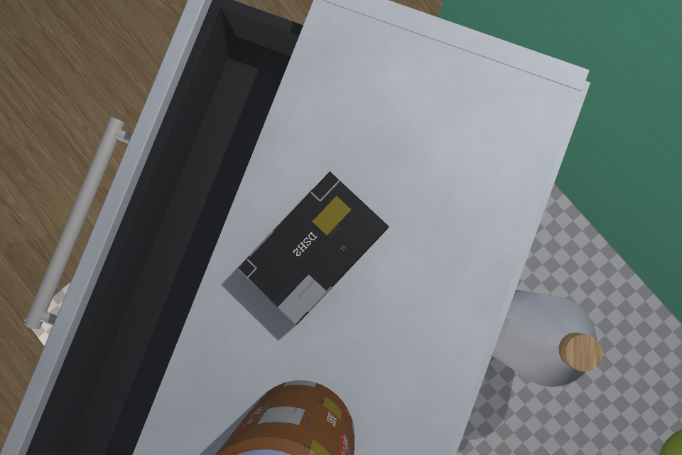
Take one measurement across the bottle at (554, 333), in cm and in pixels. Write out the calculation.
Actual size ≈ 8.4 cm
Opposite edges: (537, 383), (567, 299)
Size in the image = √((567 − 537)² + (383 − 299)²) = 89 px
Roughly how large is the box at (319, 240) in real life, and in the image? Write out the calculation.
Actual size ≈ 8.1 cm
Opposite edges: (267, 296), (359, 199)
Size in the image = √((359 − 267)² + (296 − 199)²) = 134 px
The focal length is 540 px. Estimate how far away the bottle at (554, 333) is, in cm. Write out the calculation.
Depth = focal length × actual size / size in the image = 540 × 8.4 / 89 = 51.0 cm
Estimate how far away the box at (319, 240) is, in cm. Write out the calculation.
Depth = focal length × actual size / size in the image = 540 × 8.1 / 134 = 32.6 cm
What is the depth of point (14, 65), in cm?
173.0
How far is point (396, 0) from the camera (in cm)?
169.4
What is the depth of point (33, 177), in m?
1.698
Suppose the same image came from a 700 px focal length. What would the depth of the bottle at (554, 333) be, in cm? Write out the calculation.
Depth = focal length × actual size / size in the image = 700 × 8.4 / 89 = 66.1 cm
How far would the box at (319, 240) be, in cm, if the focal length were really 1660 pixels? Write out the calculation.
Depth = focal length × actual size / size in the image = 1660 × 8.1 / 134 = 100.3 cm
